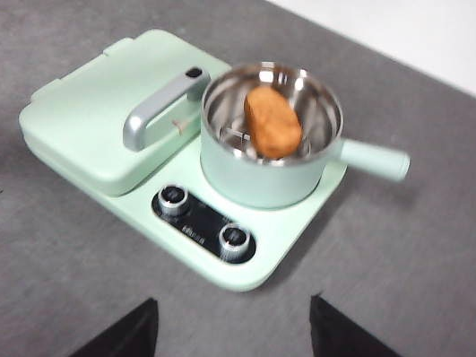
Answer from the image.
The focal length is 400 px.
Could the fingertips reach the pot at (x=269, y=166) by traveling at most 6 inches in a straight line? (Y/N)
=> N
In image coordinates, is the end effector's position left of the orange-brown potato at (x=272, y=122)? (Y/N)
=> Y
